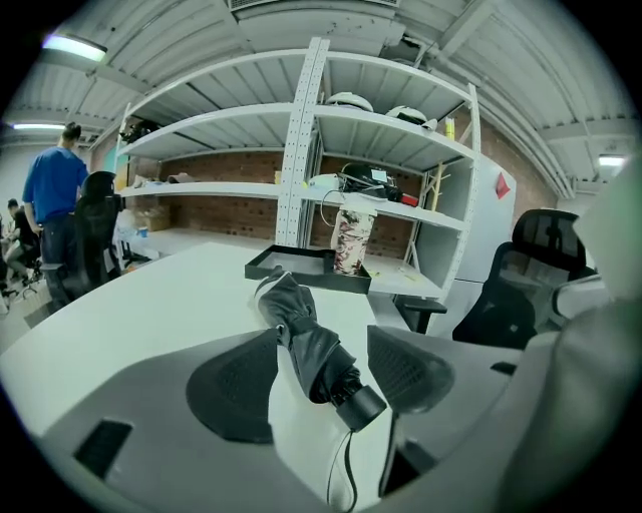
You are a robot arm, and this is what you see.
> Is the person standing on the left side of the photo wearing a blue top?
Yes, it is blue.
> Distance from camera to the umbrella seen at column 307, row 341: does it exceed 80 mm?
Yes
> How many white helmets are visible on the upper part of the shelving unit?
Two
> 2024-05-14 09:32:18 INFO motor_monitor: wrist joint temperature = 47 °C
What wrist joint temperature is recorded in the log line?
47 °C
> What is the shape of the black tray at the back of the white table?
Rectangular
